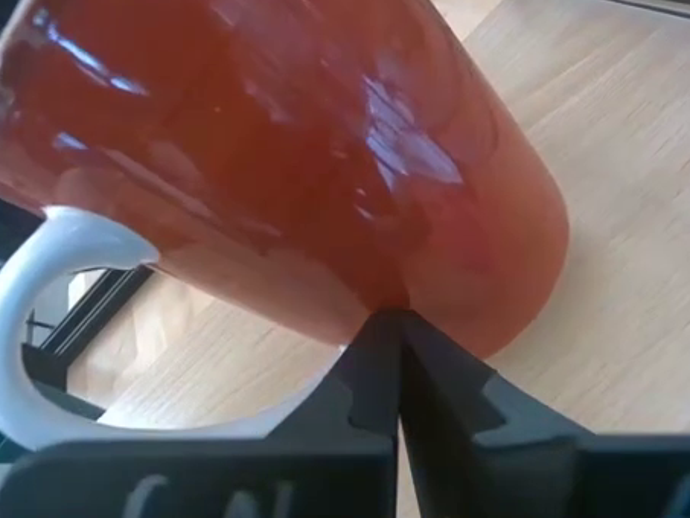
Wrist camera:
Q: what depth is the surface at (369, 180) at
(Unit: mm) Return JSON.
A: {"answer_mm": 94}
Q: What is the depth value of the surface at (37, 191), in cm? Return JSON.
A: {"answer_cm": 8.4}
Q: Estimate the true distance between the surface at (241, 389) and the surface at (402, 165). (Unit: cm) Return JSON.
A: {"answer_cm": 15.7}
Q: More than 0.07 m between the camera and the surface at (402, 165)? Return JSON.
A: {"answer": true}
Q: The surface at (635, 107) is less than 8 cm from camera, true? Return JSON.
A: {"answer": false}
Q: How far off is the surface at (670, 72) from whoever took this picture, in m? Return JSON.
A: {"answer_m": 0.163}
